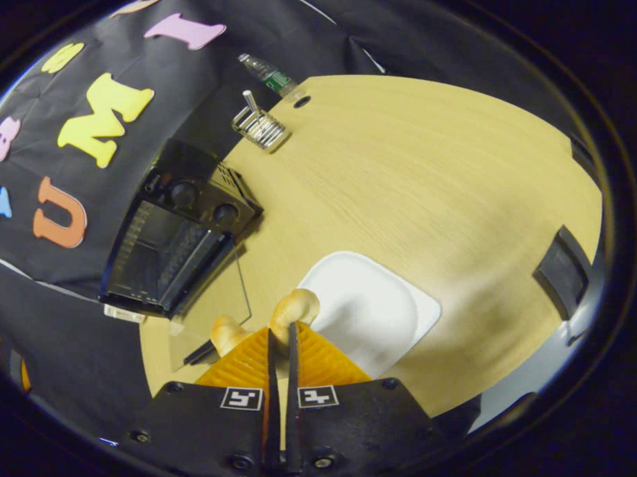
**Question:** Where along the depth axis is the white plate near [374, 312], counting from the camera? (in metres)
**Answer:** Close to 0.183m.

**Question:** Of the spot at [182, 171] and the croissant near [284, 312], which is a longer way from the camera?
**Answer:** The spot at [182, 171] is the farther one.

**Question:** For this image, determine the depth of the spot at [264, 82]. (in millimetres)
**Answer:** 427mm or so.

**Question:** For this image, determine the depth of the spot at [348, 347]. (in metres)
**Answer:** Depth: 0.180m.

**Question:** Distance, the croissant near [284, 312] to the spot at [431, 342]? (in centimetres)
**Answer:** 12.8cm or so.

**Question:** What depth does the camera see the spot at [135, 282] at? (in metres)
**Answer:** The camera is 0.330m from the spot at [135, 282].

